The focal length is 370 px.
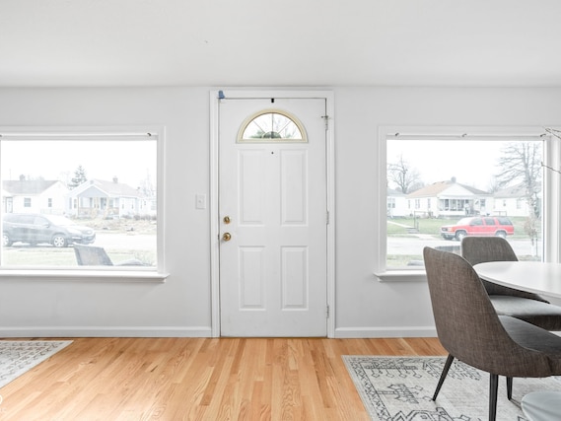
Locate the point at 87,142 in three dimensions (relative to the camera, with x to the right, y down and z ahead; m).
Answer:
(-1.76, -0.62, 3.37)

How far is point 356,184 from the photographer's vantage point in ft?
10.7

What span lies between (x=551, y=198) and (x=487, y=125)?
0.87 meters

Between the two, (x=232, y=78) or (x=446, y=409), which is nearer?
(x=446, y=409)

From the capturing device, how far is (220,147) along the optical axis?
10.6 feet

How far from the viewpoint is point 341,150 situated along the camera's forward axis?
10.6 ft

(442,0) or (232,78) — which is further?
(232,78)

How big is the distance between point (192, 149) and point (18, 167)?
165cm

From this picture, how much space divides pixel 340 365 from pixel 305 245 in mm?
1023

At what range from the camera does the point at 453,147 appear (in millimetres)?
3363

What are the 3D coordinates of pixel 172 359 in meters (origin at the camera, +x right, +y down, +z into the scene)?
(-0.81, 1.11, 2.76)

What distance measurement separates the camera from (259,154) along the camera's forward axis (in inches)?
128

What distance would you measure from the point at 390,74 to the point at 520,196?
1.66m

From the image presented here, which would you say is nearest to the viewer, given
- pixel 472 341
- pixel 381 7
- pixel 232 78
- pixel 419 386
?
pixel 472 341

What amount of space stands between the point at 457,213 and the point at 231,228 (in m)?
2.06

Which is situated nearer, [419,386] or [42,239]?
[419,386]

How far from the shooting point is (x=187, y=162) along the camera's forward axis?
3242 mm

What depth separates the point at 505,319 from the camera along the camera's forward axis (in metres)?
2.01

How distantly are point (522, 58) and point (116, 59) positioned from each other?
9.40 feet

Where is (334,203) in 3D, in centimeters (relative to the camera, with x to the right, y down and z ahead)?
(47, -6, 324)

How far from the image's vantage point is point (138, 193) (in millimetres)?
3386

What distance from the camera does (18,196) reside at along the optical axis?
3385 mm

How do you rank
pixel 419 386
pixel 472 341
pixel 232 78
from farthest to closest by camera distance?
1. pixel 232 78
2. pixel 419 386
3. pixel 472 341
